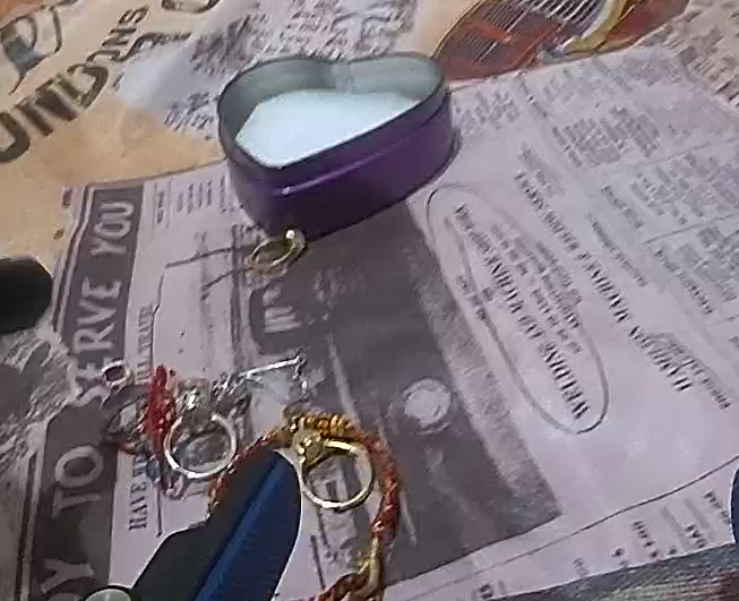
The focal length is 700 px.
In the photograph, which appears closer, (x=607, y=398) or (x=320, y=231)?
(x=607, y=398)

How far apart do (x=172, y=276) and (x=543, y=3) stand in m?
0.266

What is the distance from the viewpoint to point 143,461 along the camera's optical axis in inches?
7.48

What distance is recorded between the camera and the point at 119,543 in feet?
0.540

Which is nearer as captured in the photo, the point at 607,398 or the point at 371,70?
the point at 607,398

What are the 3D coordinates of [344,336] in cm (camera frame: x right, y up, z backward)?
(-0.8, -1.1, -21.6)

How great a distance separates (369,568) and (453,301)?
0.313 ft

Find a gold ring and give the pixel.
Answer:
(336,474)

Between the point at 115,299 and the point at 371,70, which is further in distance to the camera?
the point at 371,70

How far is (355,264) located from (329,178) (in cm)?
3.4

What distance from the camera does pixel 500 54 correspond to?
0.356 meters

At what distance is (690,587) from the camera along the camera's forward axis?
13.6 centimetres

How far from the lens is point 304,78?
30.8 centimetres

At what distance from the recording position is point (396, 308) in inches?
8.76

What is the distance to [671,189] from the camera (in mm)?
252

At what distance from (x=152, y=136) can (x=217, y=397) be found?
0.177 m

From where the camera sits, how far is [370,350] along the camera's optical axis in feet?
0.691

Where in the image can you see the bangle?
[351, 537]

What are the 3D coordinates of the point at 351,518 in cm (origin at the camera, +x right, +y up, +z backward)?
(-0.6, -5.4, -16.8)
